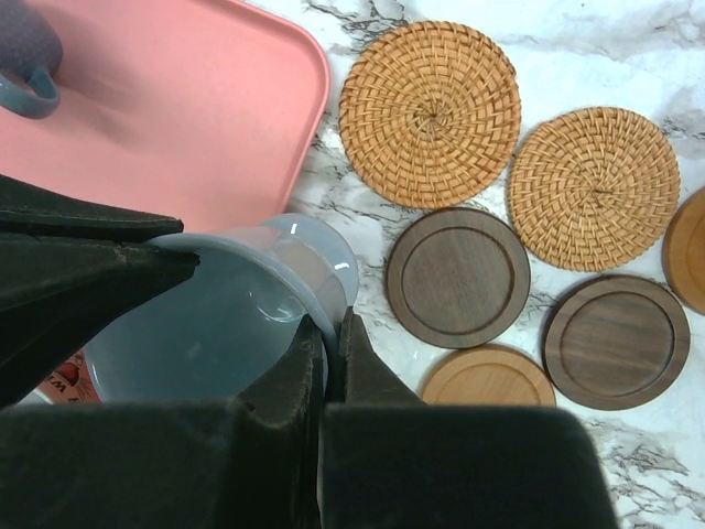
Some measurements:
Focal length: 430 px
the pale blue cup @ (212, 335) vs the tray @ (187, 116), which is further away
Probably the tray.
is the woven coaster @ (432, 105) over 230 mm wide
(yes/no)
no
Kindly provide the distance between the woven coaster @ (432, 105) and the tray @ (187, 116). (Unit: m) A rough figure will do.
That's roughly 0.15 m.
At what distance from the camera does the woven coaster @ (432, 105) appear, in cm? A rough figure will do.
Its depth is about 25 cm.
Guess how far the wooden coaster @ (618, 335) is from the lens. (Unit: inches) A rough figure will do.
11 in from the camera.
